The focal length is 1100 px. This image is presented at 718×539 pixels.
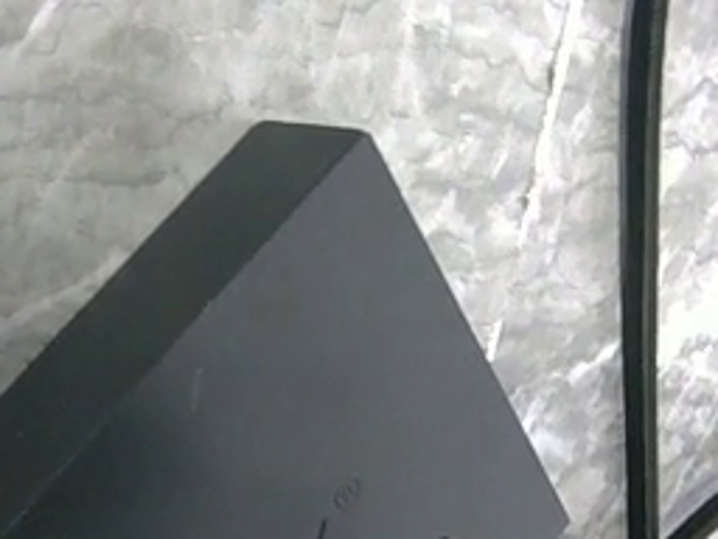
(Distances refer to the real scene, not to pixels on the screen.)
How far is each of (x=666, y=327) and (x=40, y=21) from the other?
17.8cm

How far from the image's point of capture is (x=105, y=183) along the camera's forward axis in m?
0.16

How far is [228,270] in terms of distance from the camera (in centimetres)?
15.4

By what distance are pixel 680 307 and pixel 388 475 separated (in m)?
0.12

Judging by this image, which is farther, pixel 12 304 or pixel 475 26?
pixel 475 26

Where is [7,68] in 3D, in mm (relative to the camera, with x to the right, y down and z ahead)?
(-49, -28, 151)

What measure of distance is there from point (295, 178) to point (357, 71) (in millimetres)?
39

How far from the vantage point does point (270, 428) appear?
162 mm

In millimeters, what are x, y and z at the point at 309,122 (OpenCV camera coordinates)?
(-9, -24, 190)

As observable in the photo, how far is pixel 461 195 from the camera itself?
0.22m

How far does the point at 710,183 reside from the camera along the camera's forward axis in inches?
10.99

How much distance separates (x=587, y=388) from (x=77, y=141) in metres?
0.14

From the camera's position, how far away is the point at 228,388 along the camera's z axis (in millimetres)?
155

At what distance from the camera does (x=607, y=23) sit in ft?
0.79

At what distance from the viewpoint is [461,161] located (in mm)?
218

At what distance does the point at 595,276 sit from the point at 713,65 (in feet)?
0.18

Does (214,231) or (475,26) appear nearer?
(214,231)

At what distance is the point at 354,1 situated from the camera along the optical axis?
0.19 meters

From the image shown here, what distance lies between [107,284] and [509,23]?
0.319 feet

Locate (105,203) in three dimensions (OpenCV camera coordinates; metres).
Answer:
(-0.038, -0.010, 0.165)
